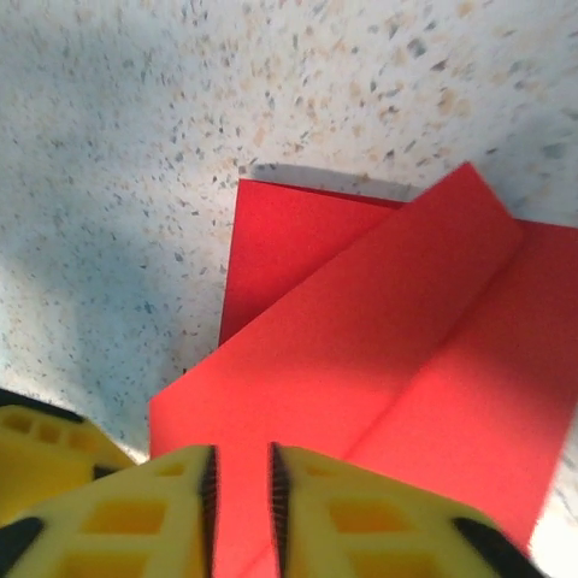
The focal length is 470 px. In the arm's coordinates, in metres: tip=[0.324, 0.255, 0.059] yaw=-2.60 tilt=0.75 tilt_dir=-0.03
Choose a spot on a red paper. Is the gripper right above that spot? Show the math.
Red paper: pixel (323, 361)
Where the gripper would land: (327, 421)
Offset right in the image: about -0.002 m
Offset up in the image: about 0.015 m
Image right, in the arm's axes = (cos(yaw), sin(yaw)) = (cos(-2.60), sin(-2.60)) = (-0.857, -0.516)
Image up, in the arm's axes = (-sin(yaw), cos(yaw)) = (0.516, -0.857)
Move = offset right * image right + offset up * image up = -0.002 * (-0.857, -0.516) + 0.015 * (0.516, -0.857) = (0.009, -0.012) m
Target = tip + move = (0.324, 0.255) + (0.009, -0.012) = (0.333, 0.243) m
Distance to move = sqrt(0.009^2 + (-0.012)^2) = 0.015 m
Lined up (within 0.02 m)? 0.015 < 0.02, so yes
